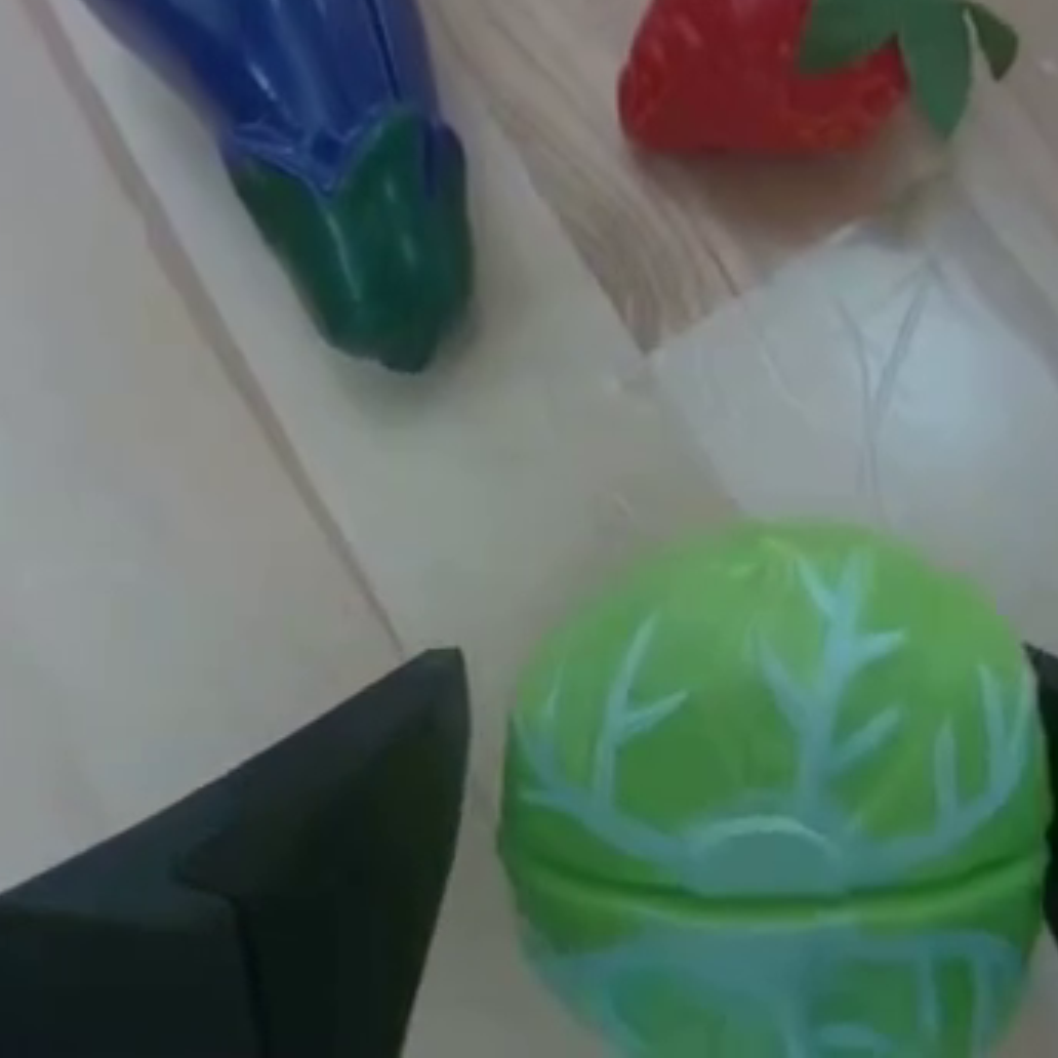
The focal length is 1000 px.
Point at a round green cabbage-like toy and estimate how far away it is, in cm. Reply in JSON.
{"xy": [779, 758], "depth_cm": 7.8}
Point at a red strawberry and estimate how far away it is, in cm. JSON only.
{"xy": [788, 56], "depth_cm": 10.3}
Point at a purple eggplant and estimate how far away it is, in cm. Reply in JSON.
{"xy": [299, 112], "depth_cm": 10.5}
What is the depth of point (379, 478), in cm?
12.7
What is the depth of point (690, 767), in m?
0.08
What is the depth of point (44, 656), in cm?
13.2
